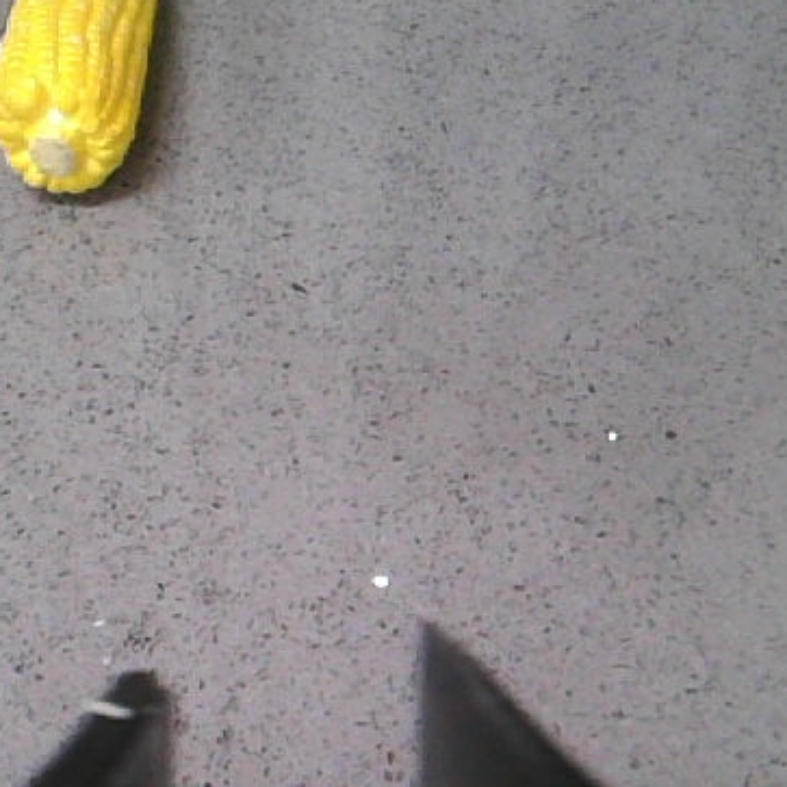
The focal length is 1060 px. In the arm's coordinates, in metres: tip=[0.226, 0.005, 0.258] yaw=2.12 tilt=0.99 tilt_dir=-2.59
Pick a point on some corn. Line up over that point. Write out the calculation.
Corn: pixel (74, 48)
Going straight down, the gripper lands: below the image
Offset right in the image ≈ -0.071 m
Offset up in the image ≈ 0.272 m
Image right, in the arm's axes = (cos(yaw), sin(yaw)) = (cos(2.12), sin(2.12)) = (-0.522, 0.853)
Image up, in the arm's axes = (-sin(yaw), cos(yaw)) = (-0.853, -0.522)
Move = offset right · image right + offset up · image up = -0.071 · (-0.522, 0.853) + 0.272 · (-0.853, -0.522) = (-0.195, -0.203) m
Goal = tip + move = (0.226, 0.005) + (-0.195, -0.203) = (0.031, -0.198) m
Distance to move = √((-0.195)² + (-0.203)²) = 0.281 m
Lined up already (within 0.02 m)? 0.281 ≥ 0.02, so no
